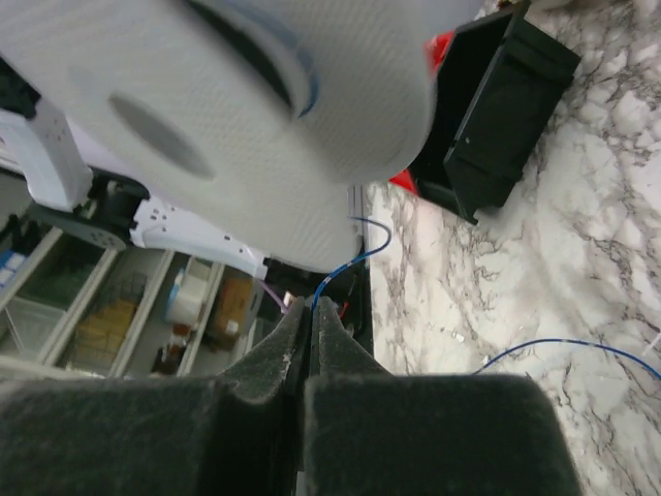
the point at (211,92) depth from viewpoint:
5.6 inches
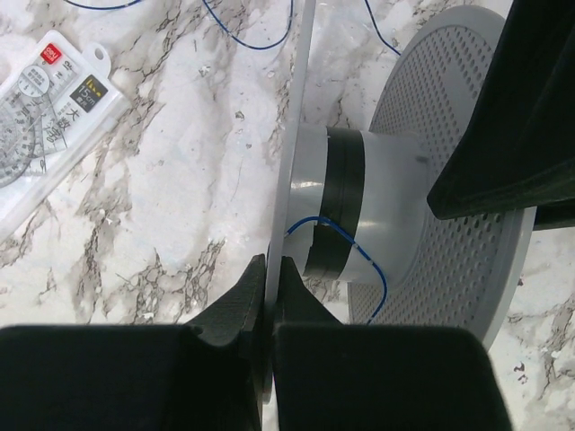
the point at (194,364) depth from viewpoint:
1.6 inches
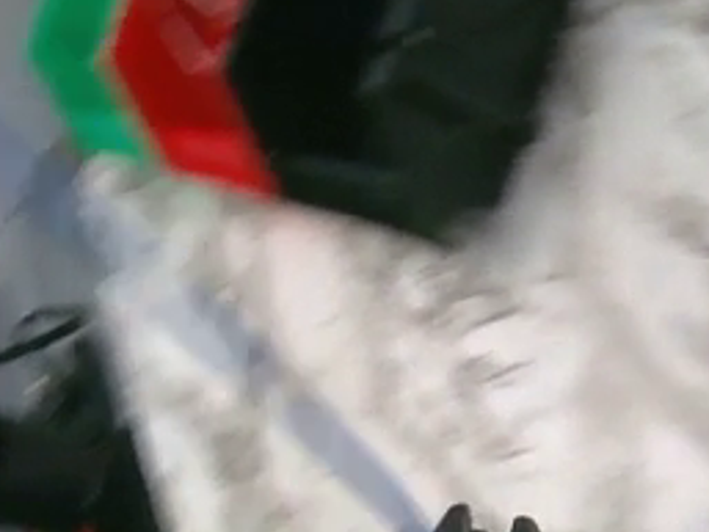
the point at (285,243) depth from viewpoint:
21.5 inches
